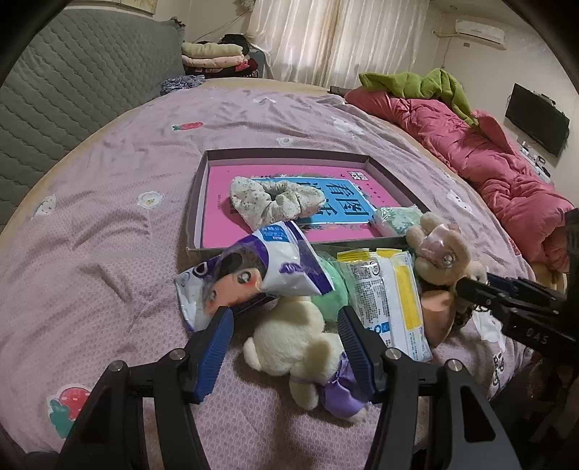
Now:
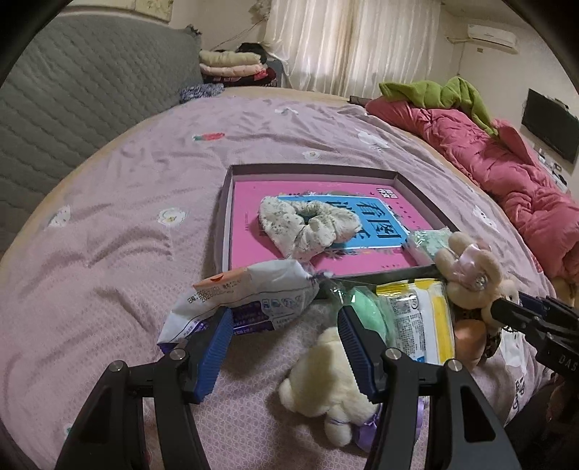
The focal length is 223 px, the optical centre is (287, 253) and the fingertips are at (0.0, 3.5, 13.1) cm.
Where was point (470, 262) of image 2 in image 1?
[439, 241]
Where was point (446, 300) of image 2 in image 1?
[411, 271]
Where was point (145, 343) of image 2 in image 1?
[123, 313]
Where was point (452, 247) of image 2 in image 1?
[423, 226]
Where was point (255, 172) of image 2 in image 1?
[230, 157]
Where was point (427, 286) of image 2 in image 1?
[390, 255]
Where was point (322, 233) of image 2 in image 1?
[286, 206]
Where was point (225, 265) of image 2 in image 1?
[197, 240]
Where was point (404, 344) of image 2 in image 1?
[366, 309]
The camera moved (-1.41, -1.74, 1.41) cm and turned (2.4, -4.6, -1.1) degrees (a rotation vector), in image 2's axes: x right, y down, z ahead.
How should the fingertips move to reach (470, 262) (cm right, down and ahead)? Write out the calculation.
Match in image 1: (439, 241)
Lens distortion: too large to triangulate
Depth: about 14.6 cm
Right of the camera: about 16.1 cm
Down from the camera: about 0.8 cm
Offset = (right, down, depth) - fingertips = (16.1, 0.8, 14.6) - (0.0, 3.5, 13.1) = (16.1, -2.7, 1.5) cm
Is that point where the fingertips would close? no
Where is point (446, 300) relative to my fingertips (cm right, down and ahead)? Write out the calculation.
Match in image 1: (411, 271)
Lens distortion: too large to triangulate
Depth: about 16.1 cm
Right of the camera: about 14.4 cm
Down from the camera: about 4.3 cm
Offset = (right, down, depth) - fingertips = (14.4, 4.3, 16.1) - (0.0, 3.5, 13.1) = (14.4, 0.8, 3.0) cm
Is that point where the fingertips would close? no
